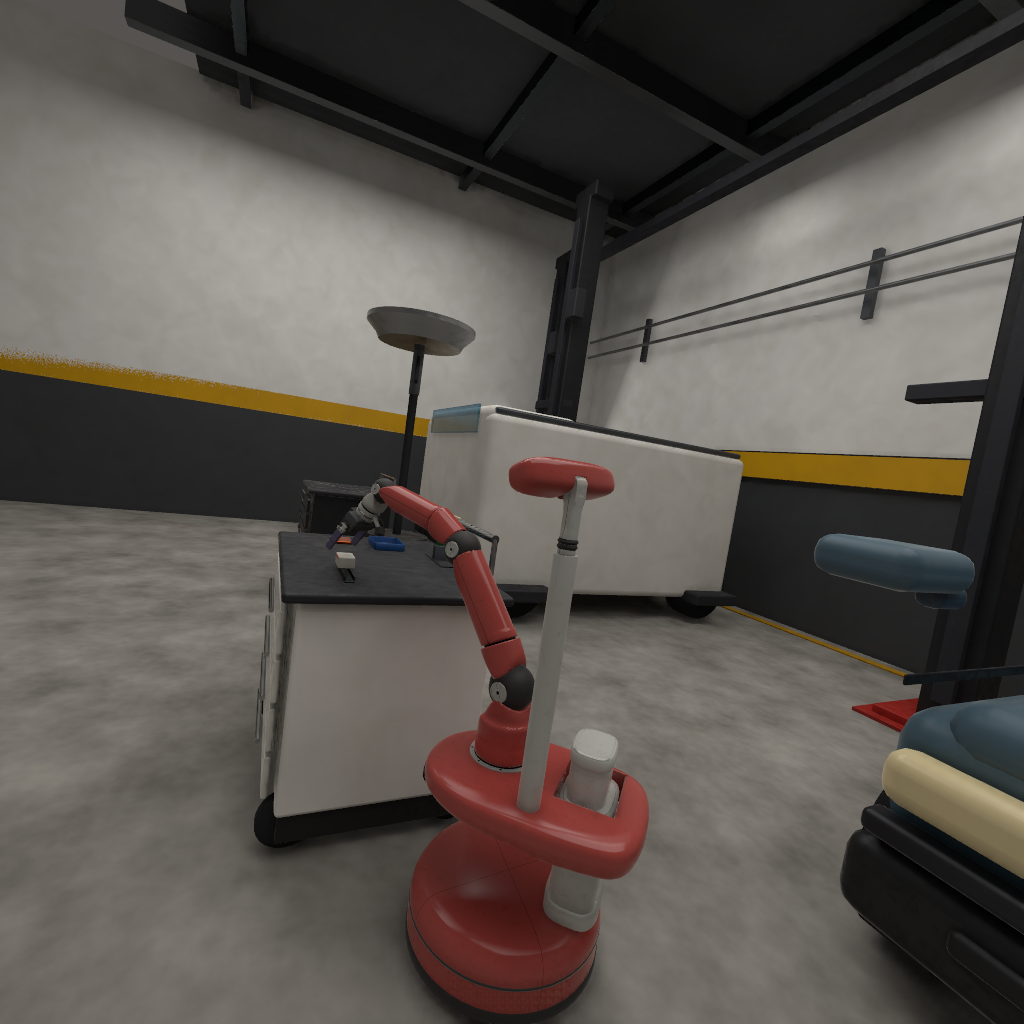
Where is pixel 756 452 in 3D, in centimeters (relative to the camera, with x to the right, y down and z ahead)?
(267.0, -65.0, 561.3)

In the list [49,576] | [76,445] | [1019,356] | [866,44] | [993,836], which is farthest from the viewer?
[76,445]

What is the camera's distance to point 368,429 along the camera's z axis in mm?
7376

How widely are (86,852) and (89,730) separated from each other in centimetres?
67.7

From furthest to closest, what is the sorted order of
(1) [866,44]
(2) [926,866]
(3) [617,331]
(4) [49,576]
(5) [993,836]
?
(3) [617,331] → (1) [866,44] → (4) [49,576] → (2) [926,866] → (5) [993,836]

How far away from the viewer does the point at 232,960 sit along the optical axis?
45.21 inches

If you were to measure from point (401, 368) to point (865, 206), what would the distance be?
5.648m

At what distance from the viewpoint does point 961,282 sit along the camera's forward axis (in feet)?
13.559

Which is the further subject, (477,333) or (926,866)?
(477,333)

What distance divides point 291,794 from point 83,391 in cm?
669.4

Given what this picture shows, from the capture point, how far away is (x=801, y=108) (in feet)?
16.527

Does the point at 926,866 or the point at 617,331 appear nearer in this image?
the point at 926,866

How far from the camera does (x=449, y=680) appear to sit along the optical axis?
1.568m

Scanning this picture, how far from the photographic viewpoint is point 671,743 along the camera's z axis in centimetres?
242.0

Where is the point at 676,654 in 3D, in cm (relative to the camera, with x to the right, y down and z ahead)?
(120.1, 104.1, 375.3)

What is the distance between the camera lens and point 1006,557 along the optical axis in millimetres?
2734

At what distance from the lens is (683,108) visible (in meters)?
5.169

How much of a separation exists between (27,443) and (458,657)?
6945 mm

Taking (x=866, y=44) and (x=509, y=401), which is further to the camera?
(x=509, y=401)

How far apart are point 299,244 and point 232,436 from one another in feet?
8.691

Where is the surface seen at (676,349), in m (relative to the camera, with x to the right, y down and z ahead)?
(2.255, -2.228, 7.046)

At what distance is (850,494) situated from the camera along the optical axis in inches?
186.08

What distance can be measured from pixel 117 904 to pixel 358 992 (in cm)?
63.8
